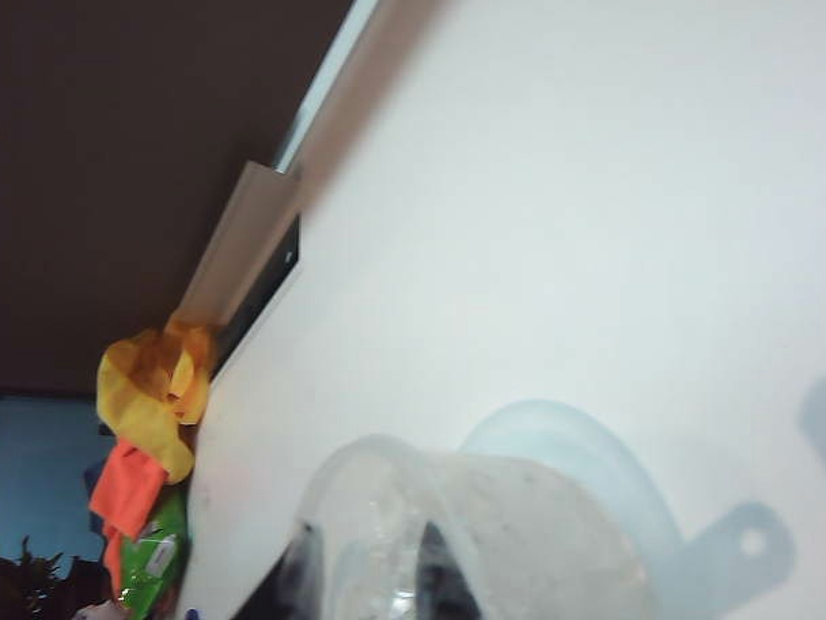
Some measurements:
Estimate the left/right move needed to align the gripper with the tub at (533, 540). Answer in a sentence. The arm's lateral step to align the jaws with the tub at (533, 540) is 0.040 m right.
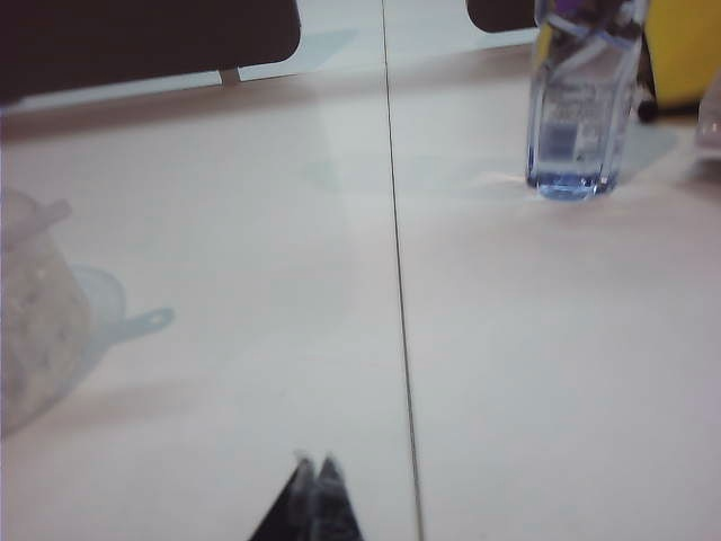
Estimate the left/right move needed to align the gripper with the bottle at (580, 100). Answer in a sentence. The arm's lateral step to align the jaws with the bottle at (580, 100) is 0.137 m right.
